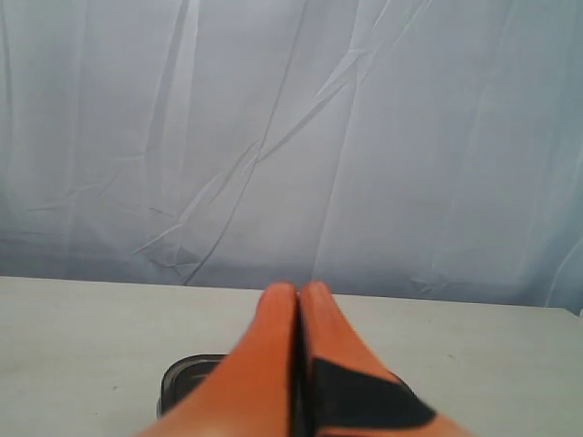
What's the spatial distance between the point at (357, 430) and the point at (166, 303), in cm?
65.4
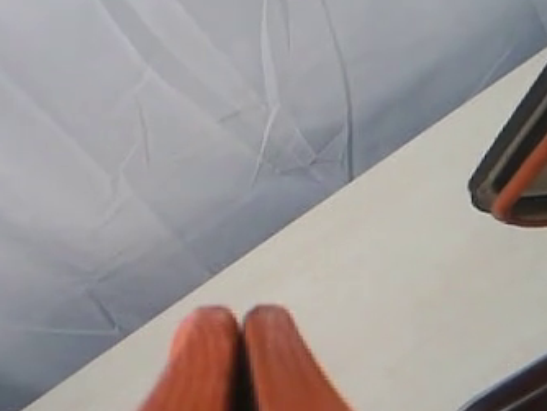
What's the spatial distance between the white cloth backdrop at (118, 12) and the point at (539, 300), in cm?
39.4
